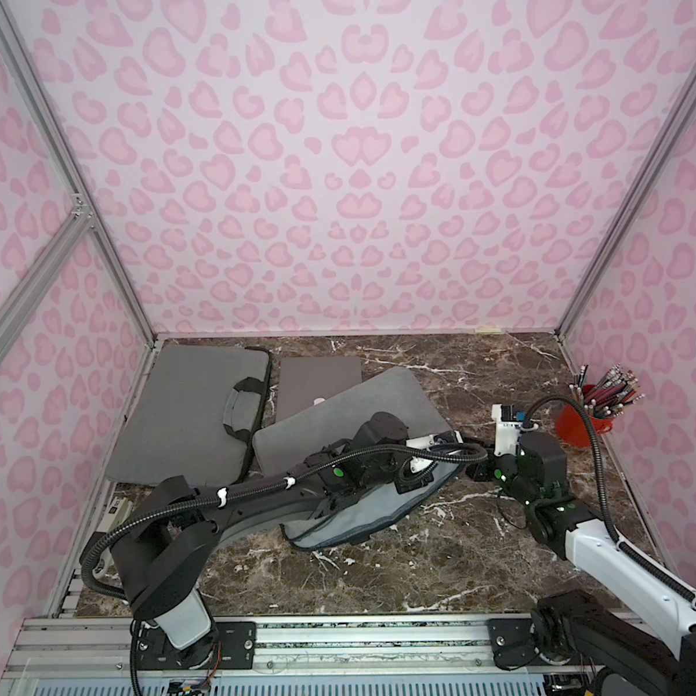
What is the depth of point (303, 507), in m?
0.553
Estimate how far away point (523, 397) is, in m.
1.095
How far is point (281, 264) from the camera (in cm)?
110.0
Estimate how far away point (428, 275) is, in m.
1.130
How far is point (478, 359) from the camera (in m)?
1.178
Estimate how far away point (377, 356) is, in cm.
118.9
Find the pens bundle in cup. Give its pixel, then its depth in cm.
(604, 397), 92.2 cm
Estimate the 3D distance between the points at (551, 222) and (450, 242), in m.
0.233
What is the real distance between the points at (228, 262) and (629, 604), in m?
1.006
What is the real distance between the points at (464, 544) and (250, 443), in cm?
50.0
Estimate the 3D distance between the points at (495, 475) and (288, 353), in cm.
64.4
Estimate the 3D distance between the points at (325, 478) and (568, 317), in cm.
95.7
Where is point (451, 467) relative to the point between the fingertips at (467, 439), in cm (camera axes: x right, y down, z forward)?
-3.8, 5.0, -2.4
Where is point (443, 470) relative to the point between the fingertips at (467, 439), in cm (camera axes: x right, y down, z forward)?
-5.1, 5.6, -2.0
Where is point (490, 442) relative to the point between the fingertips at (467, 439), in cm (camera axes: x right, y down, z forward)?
1.8, -0.8, -7.8
